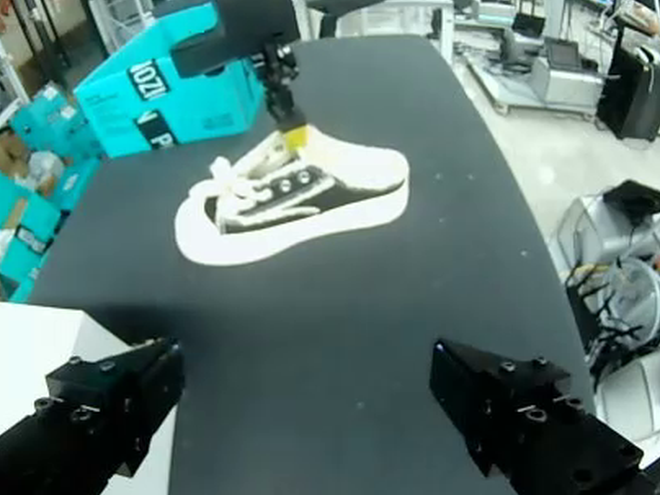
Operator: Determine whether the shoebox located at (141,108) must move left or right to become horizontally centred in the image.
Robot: right
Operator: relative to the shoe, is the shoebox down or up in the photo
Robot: up
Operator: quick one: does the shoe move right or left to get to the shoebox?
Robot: left
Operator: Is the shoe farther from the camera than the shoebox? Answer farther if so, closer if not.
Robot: closer
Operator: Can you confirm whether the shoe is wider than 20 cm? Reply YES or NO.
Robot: NO
